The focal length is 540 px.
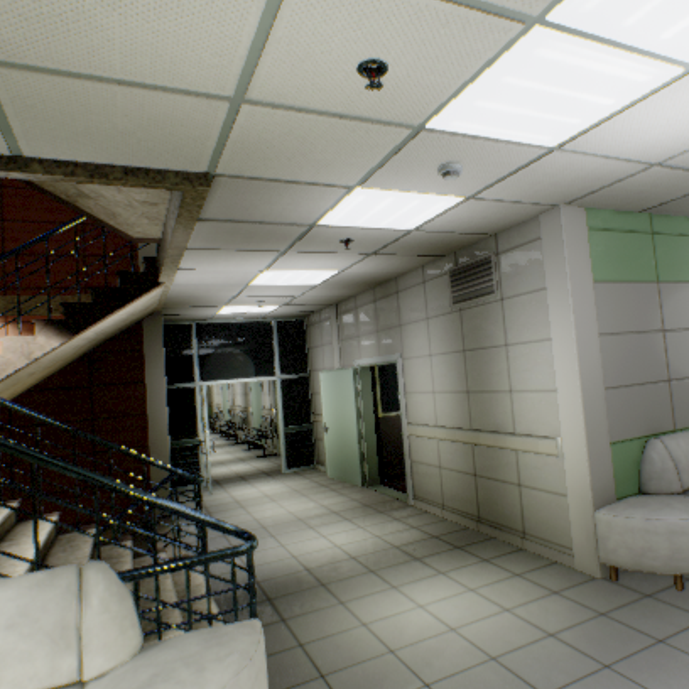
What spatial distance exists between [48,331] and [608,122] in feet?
19.0

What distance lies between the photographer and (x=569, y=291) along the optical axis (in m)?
4.58

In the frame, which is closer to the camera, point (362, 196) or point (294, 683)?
point (294, 683)

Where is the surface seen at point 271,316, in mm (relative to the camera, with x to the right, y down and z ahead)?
(-1446, -590, 11556)

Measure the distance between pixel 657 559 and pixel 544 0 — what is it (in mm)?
4050

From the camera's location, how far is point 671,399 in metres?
4.97

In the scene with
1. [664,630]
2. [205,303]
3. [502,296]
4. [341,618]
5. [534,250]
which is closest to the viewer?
[664,630]

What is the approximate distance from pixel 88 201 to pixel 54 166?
215 centimetres

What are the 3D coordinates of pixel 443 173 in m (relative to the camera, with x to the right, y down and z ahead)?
(0.69, -1.17, 3.59)

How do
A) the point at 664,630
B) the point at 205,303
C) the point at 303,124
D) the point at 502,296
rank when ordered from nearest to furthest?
the point at 303,124 < the point at 664,630 < the point at 502,296 < the point at 205,303

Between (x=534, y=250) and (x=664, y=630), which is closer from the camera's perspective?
(x=664, y=630)

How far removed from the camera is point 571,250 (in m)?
4.62

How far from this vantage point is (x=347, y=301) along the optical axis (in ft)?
32.0

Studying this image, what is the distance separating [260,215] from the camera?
4.53 m

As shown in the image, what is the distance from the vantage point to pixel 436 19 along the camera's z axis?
2073mm

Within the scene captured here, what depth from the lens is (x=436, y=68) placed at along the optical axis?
2.42 m

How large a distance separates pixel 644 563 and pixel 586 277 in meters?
2.45

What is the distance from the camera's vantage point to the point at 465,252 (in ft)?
20.2

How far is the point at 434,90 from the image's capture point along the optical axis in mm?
2610

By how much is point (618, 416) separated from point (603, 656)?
83.7 inches

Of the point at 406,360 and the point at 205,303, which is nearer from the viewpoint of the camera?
the point at 406,360

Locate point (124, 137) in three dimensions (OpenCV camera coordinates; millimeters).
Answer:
(-1146, -1105, 3051)

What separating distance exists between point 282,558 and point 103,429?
13.6ft
